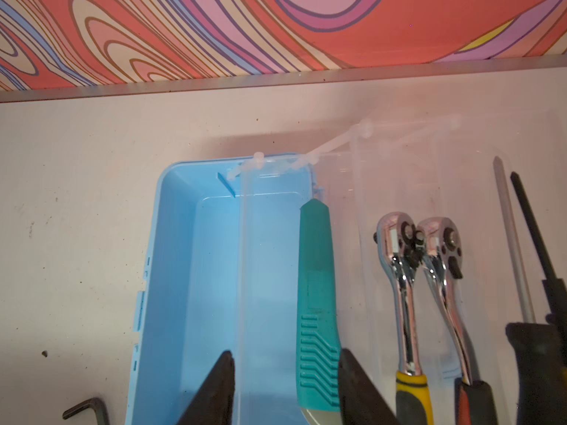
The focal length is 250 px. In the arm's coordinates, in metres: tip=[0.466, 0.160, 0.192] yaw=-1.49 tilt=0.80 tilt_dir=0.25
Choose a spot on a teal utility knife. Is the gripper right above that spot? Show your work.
Teal utility knife: pixel (317, 308)
Where the gripper would land: (299, 337)
Gap right in the picture ≈ 0.014 m
Gap up in the picture ≈ 0.019 m
Picture right, in the arm's axes = (cos(yaw), sin(yaw)) = (cos(-1.49), sin(-1.49)) = (0.081, -0.997)
Picture up, in the arm's axes = (-sin(yaw), cos(yaw)) = (0.997, 0.081)
Move = gap right × picture right + gap up × picture up = 0.014 × (0.081, -0.997) + 0.019 × (0.997, 0.081) = (0.020, -0.012) m
New position = tip + move = (0.466, 0.160) + (0.020, -0.012) = (0.486, 0.148) m
Distance to move = √(0.020² + (-0.012)²) = 0.023 m
Lined up (within 0.02 m)? 0.023 ≥ 0.02, so no
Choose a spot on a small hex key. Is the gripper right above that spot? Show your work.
Small hex key: pixel (100, 415)
Where the gripper would land: (299, 337)
Gap right in the picture ≈ -0.221 m
Gap up in the picture ≈ -0.082 m
Picture right, in the arm's axes = (cos(yaw), sin(yaw)) = (cos(-1.49), sin(-1.49)) = (0.081, -0.997)
Picture up, in the arm's axes = (-sin(yaw), cos(yaw)) = (0.997, 0.081)
Move = gap right × picture right + gap up × picture up = -0.221 × (0.081, -0.997) + (-0.082) × (0.997, 0.081) = (-0.100, 0.214) m
New position = tip + move = (0.466, 0.160) + (-0.100, 0.214) = (0.366, 0.374) m
Distance to move = √((-0.100)² + 0.214²) = 0.236 m
Lined up (within 0.02 m)? 0.236 ≥ 0.02, so no
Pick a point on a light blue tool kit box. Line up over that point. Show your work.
Light blue tool kit box: pixel (190, 288)
Where the gripper would land: (299, 337)
Gap right in the picture ≈ -0.133 m
Gap up in the picture ≈ 0.041 m
Picture right, in the arm's axes = (cos(yaw), sin(yaw)) = (cos(-1.49), sin(-1.49)) = (0.081, -0.997)
Picture up, in the arm's axes = (-sin(yaw), cos(yaw)) = (0.997, 0.081)
Move = gap right × picture right + gap up × picture up = -0.133 × (0.081, -0.997) + 0.041 × (0.997, 0.081) = (0.030, 0.136) m
New position = tip + move = (0.466, 0.160) + (0.030, 0.136) = (0.496, 0.296) m
Distance to move = √(0.030² + 0.136²) = 0.139 m
Lined up before moving (within 0.02 m)? 0.139 ≥ 0.02, so no
